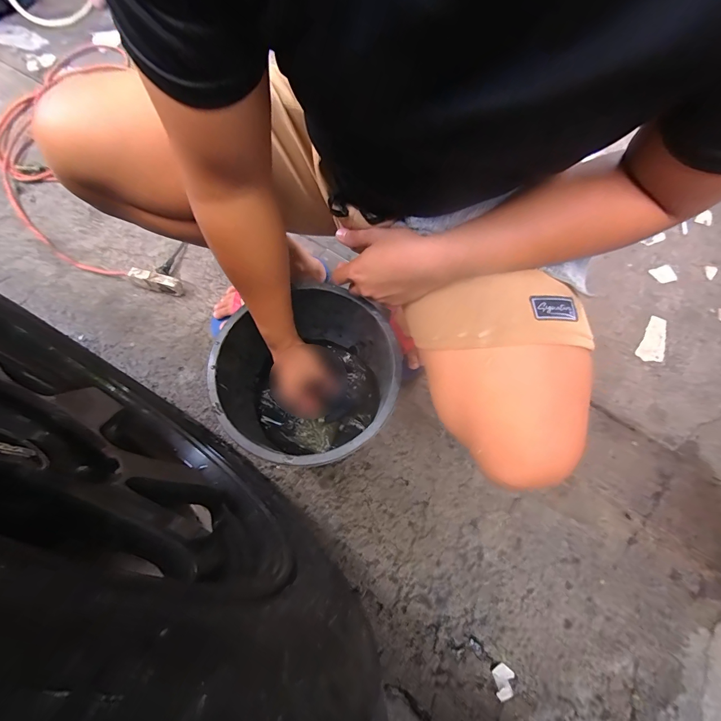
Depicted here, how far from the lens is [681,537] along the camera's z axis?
0.63 metres

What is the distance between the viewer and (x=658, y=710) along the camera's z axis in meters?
0.52

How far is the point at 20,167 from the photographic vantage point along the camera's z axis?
0.89 meters

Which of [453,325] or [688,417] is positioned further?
[688,417]

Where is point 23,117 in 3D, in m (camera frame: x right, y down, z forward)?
(-0.963, -0.696, 1.006)

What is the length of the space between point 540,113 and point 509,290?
19.9 centimetres

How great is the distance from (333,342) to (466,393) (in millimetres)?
333

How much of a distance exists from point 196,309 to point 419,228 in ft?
1.88

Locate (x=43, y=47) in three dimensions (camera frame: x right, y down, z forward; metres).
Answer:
(-1.037, -1.024, 1.151)

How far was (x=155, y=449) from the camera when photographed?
20.50 inches

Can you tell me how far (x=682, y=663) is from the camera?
55.1 cm

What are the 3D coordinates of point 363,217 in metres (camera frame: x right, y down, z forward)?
(0.003, -0.184, 0.452)

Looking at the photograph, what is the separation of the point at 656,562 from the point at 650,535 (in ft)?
0.14

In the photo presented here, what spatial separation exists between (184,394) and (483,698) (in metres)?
0.72

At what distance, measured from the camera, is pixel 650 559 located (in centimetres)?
61.0

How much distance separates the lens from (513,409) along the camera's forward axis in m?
0.36

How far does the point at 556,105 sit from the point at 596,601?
2.367 feet

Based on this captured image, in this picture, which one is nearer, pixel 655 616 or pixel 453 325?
pixel 453 325

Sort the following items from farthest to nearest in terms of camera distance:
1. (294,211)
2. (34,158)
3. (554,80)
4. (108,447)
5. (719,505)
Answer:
(34,158) > (719,505) > (294,211) > (108,447) > (554,80)

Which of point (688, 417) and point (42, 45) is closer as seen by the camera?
point (688, 417)

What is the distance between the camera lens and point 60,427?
39.2cm

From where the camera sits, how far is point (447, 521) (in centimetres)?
62.6

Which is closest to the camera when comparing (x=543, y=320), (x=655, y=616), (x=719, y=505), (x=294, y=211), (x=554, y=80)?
(x=554, y=80)
